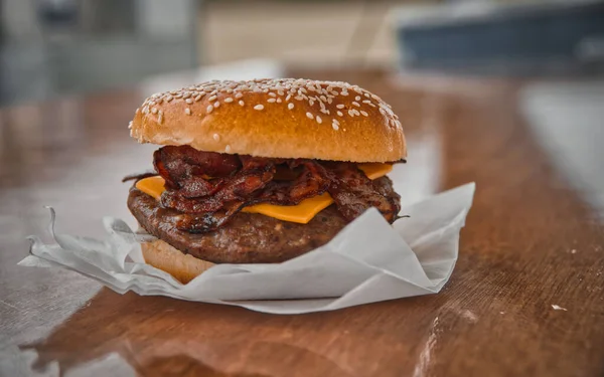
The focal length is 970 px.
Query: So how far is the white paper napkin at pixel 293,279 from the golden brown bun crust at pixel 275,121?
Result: 66 millimetres
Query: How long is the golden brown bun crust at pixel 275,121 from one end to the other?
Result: 113 millimetres
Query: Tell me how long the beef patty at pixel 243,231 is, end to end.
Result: 108 millimetres
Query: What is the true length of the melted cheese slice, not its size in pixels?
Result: 109 millimetres
